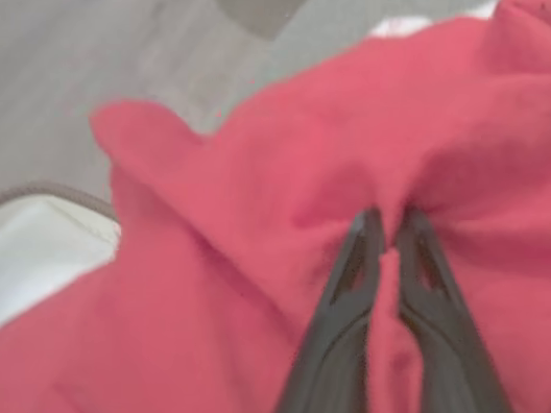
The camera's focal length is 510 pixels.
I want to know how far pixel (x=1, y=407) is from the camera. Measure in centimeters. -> Its depth is about 15.1 cm.
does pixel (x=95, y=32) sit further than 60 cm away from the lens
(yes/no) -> Yes.
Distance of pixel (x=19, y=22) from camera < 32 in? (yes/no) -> No.
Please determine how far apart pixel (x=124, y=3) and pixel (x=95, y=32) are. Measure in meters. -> They're about 0.083 m apart.
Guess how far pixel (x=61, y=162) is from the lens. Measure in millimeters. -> I'd say 790 mm.
